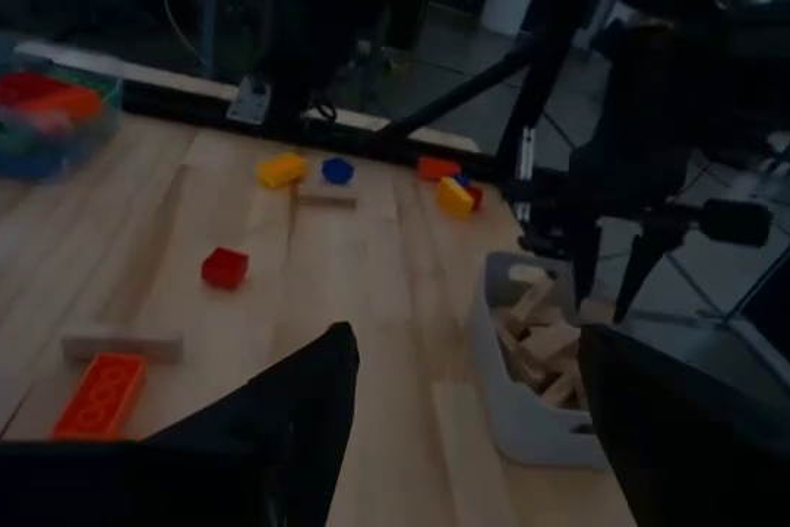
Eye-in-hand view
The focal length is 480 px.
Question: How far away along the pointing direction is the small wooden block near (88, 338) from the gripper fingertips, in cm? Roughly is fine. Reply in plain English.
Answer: Around 20cm forward.

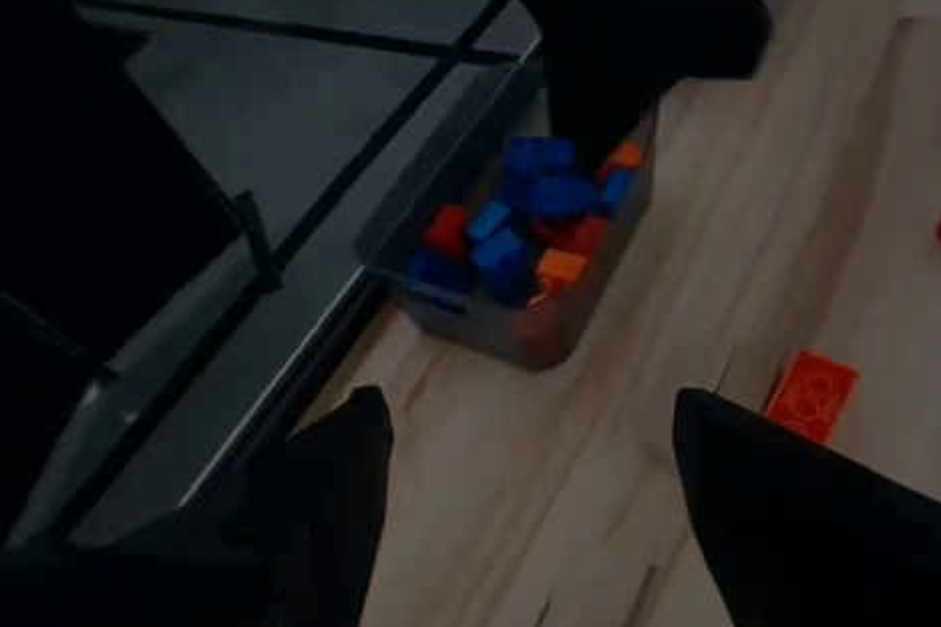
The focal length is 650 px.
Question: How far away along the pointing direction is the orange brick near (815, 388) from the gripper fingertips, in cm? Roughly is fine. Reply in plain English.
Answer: Around 21cm forward.

